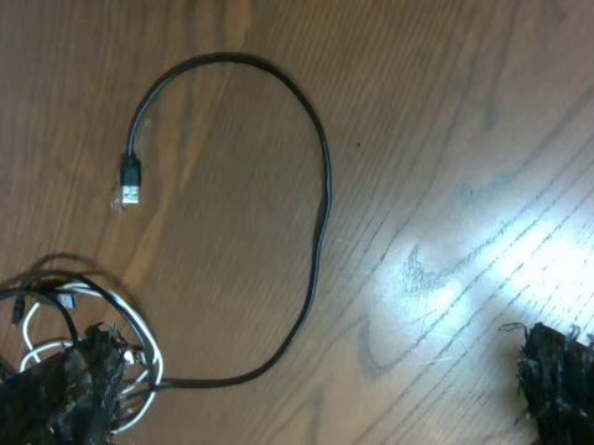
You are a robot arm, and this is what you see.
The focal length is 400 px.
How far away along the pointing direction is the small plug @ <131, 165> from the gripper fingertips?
about 227 mm
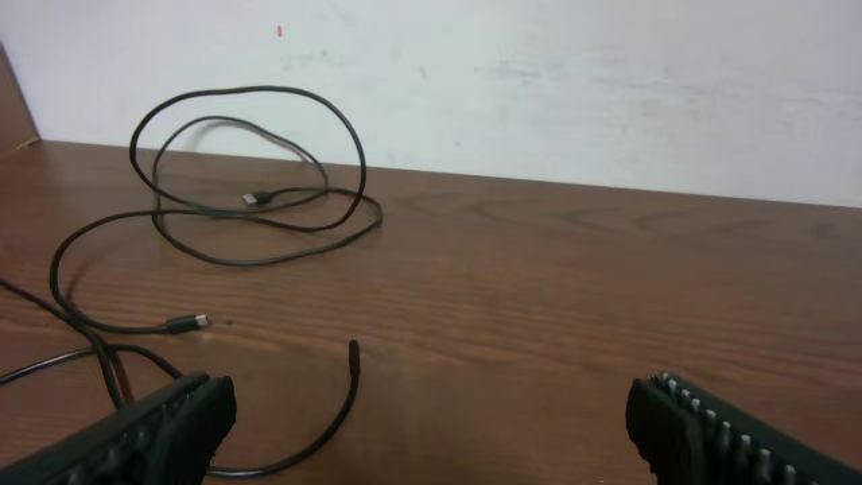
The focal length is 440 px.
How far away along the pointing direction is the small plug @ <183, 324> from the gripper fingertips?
about 193 mm
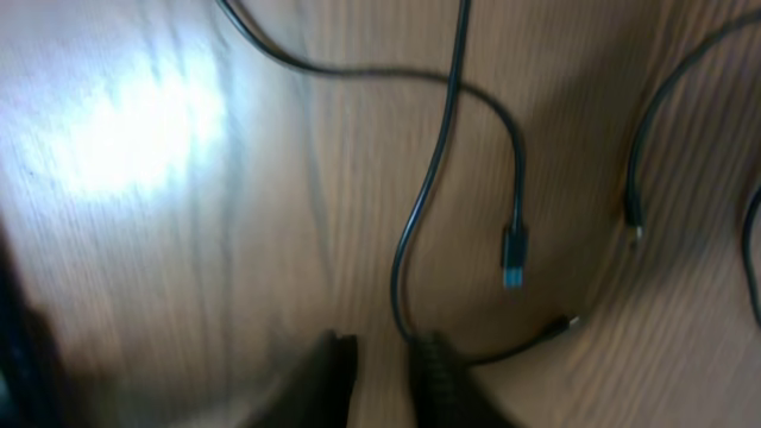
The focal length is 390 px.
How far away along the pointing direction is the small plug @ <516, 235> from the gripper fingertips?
about 150 mm
